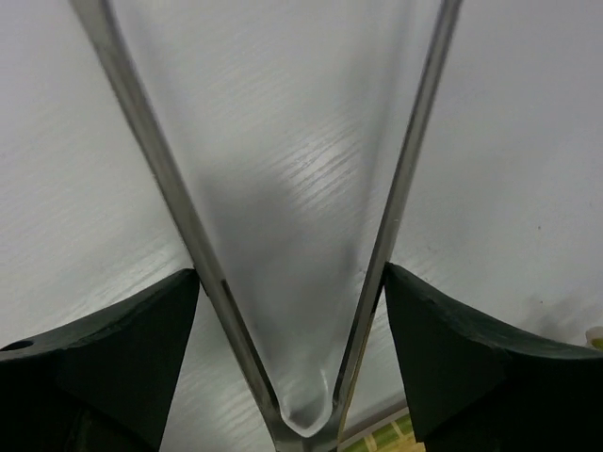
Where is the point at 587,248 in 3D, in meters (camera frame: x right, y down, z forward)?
(0.144, 0.010, 0.187)

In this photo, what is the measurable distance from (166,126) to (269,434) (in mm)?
149

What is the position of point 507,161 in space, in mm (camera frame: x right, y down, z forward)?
(99, -32, 179)

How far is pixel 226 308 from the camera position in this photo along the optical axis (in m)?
0.168

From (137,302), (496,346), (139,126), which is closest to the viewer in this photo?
(496,346)

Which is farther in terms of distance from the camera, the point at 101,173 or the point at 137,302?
the point at 101,173

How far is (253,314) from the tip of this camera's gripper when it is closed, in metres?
0.034

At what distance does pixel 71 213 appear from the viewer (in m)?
0.159

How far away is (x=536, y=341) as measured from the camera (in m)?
0.077

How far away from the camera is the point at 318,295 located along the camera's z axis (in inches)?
6.82

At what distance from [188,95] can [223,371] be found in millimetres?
125

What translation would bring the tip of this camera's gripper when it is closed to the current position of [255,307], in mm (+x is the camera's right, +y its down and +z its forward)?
(-17, 17, 21)

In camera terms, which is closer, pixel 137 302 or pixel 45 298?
pixel 137 302

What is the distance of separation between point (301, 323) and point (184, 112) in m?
0.108

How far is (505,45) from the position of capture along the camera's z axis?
174 mm

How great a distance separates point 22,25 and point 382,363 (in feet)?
0.705

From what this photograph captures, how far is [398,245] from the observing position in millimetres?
176

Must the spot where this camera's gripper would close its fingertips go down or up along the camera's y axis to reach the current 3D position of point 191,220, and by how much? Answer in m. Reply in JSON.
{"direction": "up", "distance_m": 0.023}

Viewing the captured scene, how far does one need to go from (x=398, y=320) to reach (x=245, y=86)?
11.7cm

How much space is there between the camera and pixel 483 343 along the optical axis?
7.5 cm

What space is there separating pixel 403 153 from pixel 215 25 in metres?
0.100

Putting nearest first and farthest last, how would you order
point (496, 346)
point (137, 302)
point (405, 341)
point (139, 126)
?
point (496, 346) → point (137, 302) → point (405, 341) → point (139, 126)

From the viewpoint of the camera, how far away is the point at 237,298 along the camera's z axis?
16.9 cm

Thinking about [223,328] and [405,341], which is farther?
[223,328]

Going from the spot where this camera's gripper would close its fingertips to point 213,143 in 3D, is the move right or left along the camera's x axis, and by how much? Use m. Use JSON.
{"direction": "left", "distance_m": 0.034}

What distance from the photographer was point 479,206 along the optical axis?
7.05 inches

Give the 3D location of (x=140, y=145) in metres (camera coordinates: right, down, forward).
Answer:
(-0.070, -0.036, 0.160)
